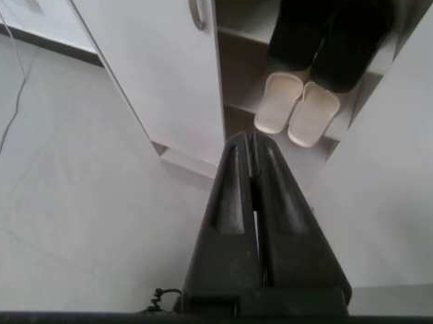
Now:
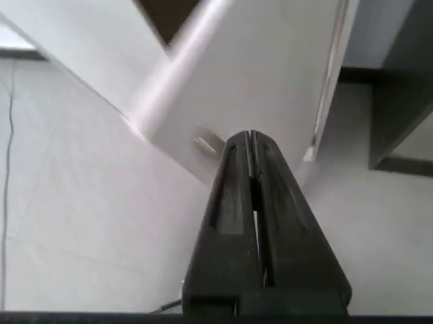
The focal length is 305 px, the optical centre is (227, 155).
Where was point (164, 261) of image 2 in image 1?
[142, 277]
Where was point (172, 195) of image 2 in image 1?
[165, 212]
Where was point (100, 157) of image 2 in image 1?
[101, 160]
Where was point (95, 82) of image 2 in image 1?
[138, 91]
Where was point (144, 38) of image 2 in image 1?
[209, 67]
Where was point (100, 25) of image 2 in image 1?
[176, 47]
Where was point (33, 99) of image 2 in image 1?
[47, 89]
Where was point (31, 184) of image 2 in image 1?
[22, 170]
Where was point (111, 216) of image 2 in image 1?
[98, 220]
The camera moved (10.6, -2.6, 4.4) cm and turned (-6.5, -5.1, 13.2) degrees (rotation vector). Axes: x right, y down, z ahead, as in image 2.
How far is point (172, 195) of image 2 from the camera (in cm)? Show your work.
In image 1: (165, 212)
Lens distortion: small
Corrected for the turn = (165, 212) rotated by (6.5, 5.1, -13.2) degrees = (204, 186)
Shift in x = 204 − 172 = 32 px
Pixels from centre = 204 − 227 = -23 px
Depth = (focal length × move right − pixels from centre × move ahead) ÷ shift = (305 × 10.6 − (-23) × 4.4) ÷ 32 = (3233 − (-101.2)) ÷ 32 = 3334.2 ÷ 32 = 104.2 cm
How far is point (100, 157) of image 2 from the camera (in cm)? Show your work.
In image 1: (101, 160)
Lens distortion: small
Corrected for the turn = (101, 160) rotated by (6.5, 5.1, -13.2) degrees = (132, 151)
Shift in x = 132 − 100 = 32 px
Pixels from centre = 132 − 227 = -95 px
Depth = (focal length × move right − pixels from centre × move ahead) ÷ shift = (305 × 10.6 − (-95) × 4.4) ÷ 32 = (3233 − (-418)) ÷ 32 = 3651 ÷ 32 = 114.1 cm
